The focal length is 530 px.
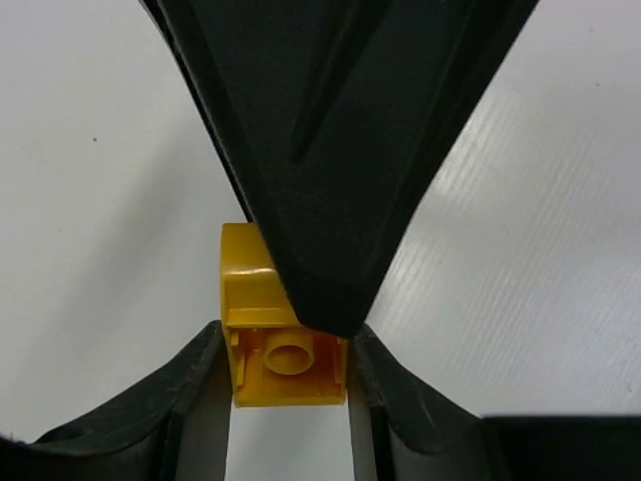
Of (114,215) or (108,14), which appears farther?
(108,14)

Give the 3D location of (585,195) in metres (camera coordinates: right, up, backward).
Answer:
(0.178, 0.030, -0.357)

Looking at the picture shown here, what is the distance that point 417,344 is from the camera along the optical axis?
1.140ft

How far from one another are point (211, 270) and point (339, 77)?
0.974ft

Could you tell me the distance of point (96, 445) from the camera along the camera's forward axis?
6.2 centimetres

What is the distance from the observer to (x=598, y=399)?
33.3cm

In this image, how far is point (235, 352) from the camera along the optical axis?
0.13 meters

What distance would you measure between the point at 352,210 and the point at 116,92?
358mm

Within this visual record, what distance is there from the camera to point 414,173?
0.09 m

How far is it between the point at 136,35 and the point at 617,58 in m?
0.35

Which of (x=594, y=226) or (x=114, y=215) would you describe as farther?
(x=114, y=215)

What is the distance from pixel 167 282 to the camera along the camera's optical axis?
1.204 feet

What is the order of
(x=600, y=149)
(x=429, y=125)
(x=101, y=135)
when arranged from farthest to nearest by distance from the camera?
1. (x=101, y=135)
2. (x=600, y=149)
3. (x=429, y=125)

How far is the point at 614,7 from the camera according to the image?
1.244 ft

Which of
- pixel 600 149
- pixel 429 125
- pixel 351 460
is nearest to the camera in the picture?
pixel 429 125

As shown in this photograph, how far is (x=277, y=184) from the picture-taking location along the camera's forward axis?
88mm

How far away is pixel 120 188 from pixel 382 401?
0.34 m

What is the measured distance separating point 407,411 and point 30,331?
14.33 inches

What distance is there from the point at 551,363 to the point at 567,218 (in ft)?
0.32

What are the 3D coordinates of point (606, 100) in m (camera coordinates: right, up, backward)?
(0.197, 0.096, -0.368)

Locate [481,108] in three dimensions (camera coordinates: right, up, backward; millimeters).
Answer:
(112, 92, -373)

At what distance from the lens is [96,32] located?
40.6cm

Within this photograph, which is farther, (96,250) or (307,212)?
(96,250)
